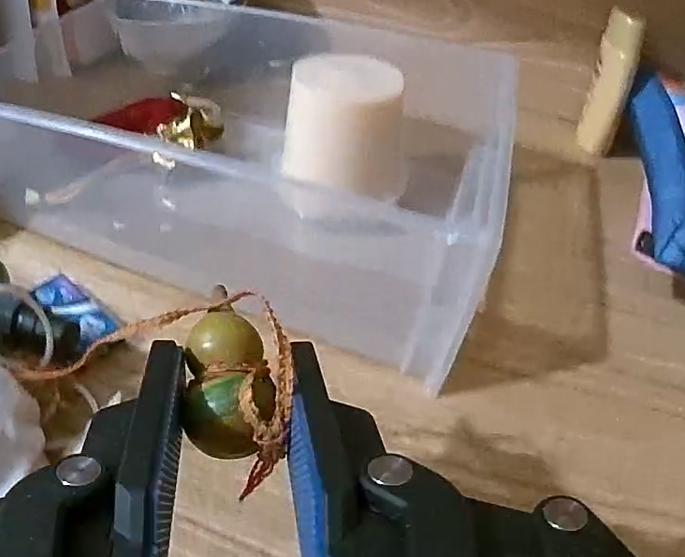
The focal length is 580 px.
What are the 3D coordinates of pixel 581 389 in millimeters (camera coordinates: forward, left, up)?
(232, -105, -49)

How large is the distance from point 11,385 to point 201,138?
0.183 meters

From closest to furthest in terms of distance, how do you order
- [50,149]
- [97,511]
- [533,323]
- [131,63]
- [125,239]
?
[97,511] → [50,149] → [125,239] → [533,323] → [131,63]

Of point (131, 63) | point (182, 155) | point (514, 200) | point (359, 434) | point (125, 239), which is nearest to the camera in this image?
point (359, 434)

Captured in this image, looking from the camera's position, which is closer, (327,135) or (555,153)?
(327,135)

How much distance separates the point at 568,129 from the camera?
0.403 meters

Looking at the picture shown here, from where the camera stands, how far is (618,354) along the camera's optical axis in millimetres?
249

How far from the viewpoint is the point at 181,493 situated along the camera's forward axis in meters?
0.178

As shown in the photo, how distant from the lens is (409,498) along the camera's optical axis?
0.078 metres

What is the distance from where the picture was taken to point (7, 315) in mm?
184

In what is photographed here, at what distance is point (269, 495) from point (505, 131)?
162 mm

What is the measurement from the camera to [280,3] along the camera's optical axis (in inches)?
16.30

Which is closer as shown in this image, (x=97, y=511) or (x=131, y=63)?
(x=97, y=511)

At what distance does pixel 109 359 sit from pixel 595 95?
1.113 ft

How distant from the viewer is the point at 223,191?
0.194m

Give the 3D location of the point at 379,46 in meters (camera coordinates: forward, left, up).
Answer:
(0.299, -0.024, 0.125)

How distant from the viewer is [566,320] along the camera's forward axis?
0.859 ft

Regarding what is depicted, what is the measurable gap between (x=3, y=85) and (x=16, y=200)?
70 mm

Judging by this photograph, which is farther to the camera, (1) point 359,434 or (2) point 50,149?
(2) point 50,149

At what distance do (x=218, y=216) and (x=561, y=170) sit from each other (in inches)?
9.84

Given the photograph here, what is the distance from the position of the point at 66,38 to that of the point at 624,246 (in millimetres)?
351

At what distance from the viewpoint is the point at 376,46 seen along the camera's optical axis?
0.299m

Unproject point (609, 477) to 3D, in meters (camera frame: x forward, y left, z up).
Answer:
(0.202, -0.108, -0.079)
